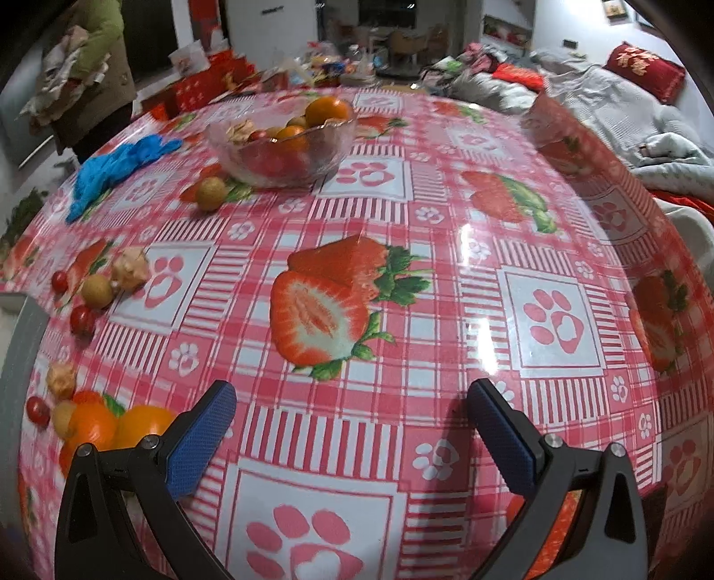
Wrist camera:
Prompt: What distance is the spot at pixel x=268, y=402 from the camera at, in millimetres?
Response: 111

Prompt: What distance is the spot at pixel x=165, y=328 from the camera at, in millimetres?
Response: 132

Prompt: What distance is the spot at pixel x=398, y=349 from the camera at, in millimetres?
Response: 125

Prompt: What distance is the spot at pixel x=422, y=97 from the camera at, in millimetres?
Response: 361

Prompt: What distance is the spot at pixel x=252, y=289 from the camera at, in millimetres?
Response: 145

